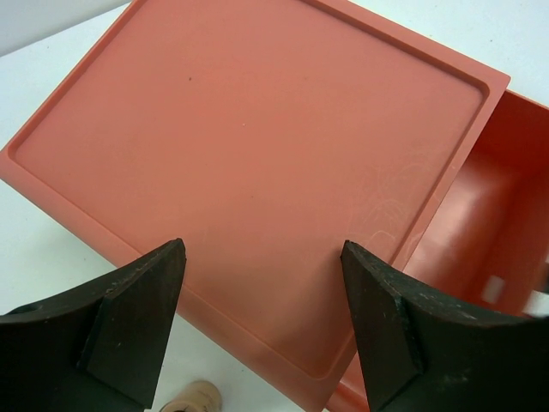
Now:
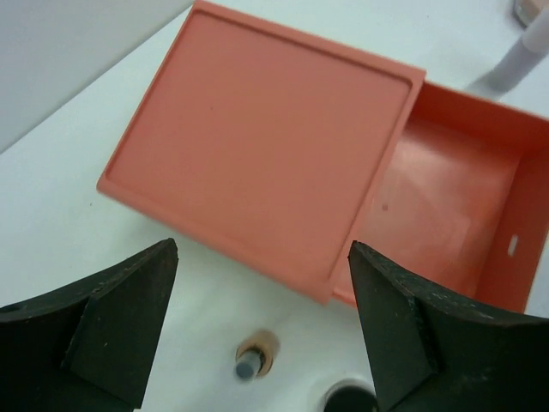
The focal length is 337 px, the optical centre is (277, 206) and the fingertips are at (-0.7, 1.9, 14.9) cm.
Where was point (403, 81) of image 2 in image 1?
[475, 87]
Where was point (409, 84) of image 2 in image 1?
[484, 92]
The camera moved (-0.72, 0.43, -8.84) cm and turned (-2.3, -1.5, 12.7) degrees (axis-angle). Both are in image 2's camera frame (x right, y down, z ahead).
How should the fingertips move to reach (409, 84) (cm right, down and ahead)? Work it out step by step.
Match in image 1: (484, 92)
Lens distortion: small
Without the rotation = (484, 92) rotated by (2.3, 1.5, -12.7) degrees = (467, 29)
Disparity in x = 467 - 409 = 58 px
Pixels from centre = 467 - 277 = 190 px
Depth = (focal length * move right - pixels from centre * move ahead) / disparity = (337 * (-0.72) - 190 * (-8.84)) / 58 = (-242.64 - (-1679.6)) / 58 = 1436.96 / 58 = 24.8 cm
Right of the camera = (x - centre x) * depth / focal length = (409 - 277) * 24.8 / 337 = 9.7 cm
Down from the camera = (y - centre y) * depth / focal length = (84 - 206) * 24.8 / 337 = -9.0 cm
Offset = (right, down, depth) - fingertips = (9.7, -9.0, 24.8) - (-0.7, 1.9, 14.9) = (10.4, -10.9, 9.9) cm
Between the fingers? no
